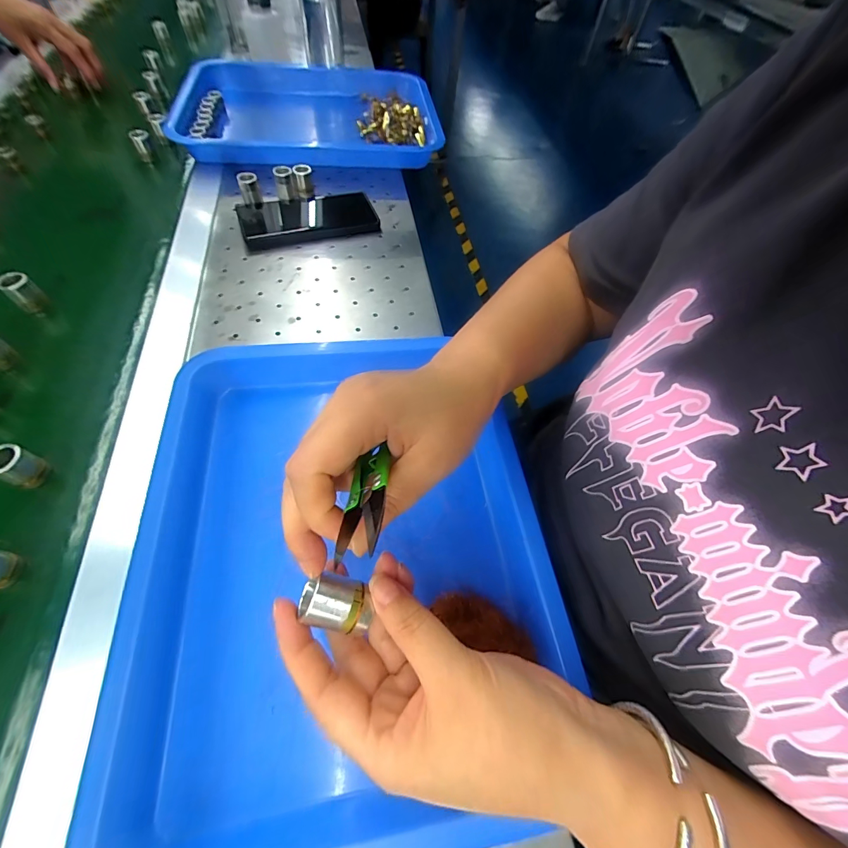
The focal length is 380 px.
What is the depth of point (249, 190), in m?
0.463
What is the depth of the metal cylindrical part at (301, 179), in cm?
49.3
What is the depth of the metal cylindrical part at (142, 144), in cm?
52.5
